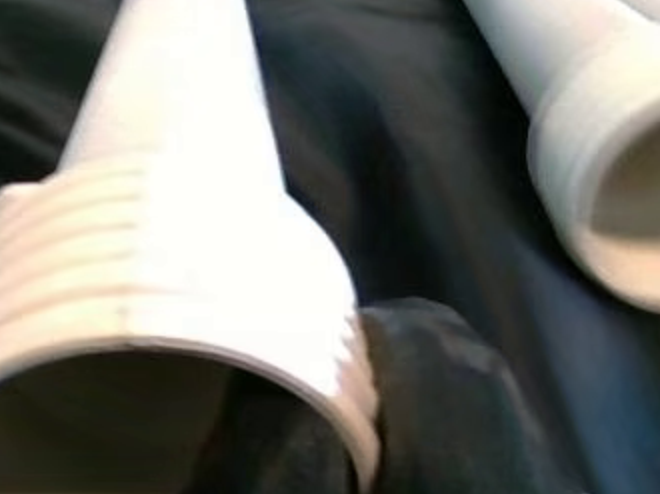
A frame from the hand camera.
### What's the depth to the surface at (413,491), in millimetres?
62 millimetres

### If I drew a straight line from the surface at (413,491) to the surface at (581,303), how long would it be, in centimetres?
12 centimetres

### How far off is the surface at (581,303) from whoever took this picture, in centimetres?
17 centimetres

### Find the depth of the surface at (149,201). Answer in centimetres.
8 centimetres

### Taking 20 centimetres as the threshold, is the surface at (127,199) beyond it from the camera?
No

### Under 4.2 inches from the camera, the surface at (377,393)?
Yes

